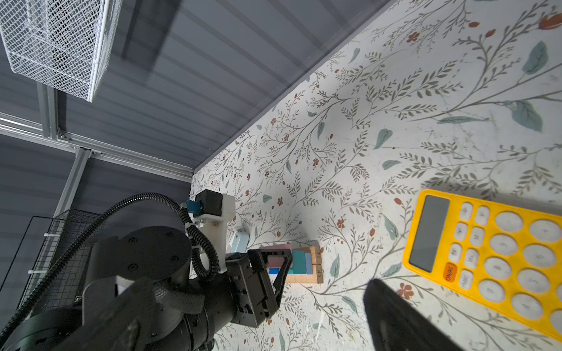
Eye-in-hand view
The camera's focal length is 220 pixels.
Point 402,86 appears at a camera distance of 32.1 cm.
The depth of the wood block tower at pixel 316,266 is 34.1 cm.
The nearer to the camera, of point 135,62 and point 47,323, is point 47,323.
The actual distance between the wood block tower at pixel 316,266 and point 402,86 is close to 27.5 cm.
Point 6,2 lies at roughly 22.8 cm from the camera.
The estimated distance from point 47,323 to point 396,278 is 34.1 cm.
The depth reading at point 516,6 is 25.3 cm.
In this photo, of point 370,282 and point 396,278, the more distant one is point 396,278.
